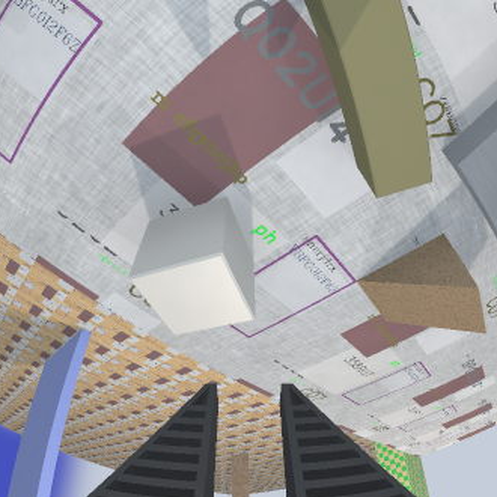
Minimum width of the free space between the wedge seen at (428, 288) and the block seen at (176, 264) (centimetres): 7.7
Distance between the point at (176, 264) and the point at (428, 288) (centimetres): 15.3
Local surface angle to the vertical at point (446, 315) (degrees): 54
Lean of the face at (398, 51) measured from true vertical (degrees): 90
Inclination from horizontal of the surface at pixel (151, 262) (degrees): 89
